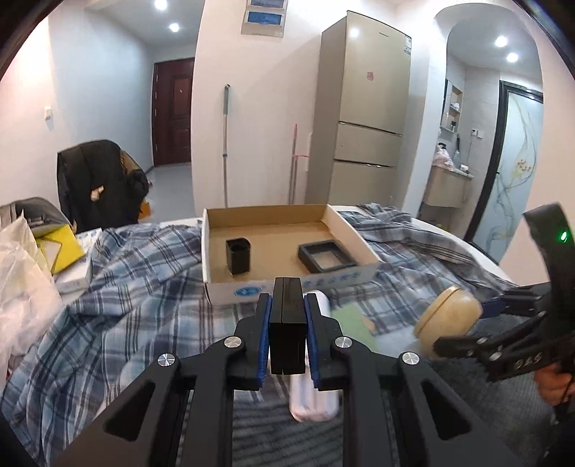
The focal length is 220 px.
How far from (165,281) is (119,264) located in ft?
0.304

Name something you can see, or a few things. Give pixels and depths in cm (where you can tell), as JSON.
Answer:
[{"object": "dark coat", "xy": [97, 179]}, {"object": "cardboard tray", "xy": [215, 251], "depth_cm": 33.5}, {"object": "flat black box", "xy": [287, 334], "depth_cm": 8.9}]

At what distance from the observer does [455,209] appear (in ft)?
7.009

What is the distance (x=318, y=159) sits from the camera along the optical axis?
1546 millimetres

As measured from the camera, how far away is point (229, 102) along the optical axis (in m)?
1.345

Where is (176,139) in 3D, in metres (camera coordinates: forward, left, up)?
(3.477, 2.091, 1.960)

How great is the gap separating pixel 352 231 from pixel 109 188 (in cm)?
135.7

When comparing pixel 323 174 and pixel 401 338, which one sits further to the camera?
pixel 323 174

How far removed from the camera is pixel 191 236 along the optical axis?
348mm

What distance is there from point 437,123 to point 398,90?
58.2 cm

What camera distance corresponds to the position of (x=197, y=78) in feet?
3.867

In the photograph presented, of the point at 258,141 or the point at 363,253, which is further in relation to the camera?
the point at 258,141

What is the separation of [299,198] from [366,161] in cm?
70.8

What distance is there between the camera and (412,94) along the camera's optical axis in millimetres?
1303

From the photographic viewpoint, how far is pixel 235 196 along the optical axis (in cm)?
174.3

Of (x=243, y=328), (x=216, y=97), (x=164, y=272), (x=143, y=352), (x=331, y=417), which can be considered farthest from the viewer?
(x=216, y=97)

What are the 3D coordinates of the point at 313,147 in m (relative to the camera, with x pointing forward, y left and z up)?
(1.595, -0.205, 0.742)

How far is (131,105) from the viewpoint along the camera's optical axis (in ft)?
7.235
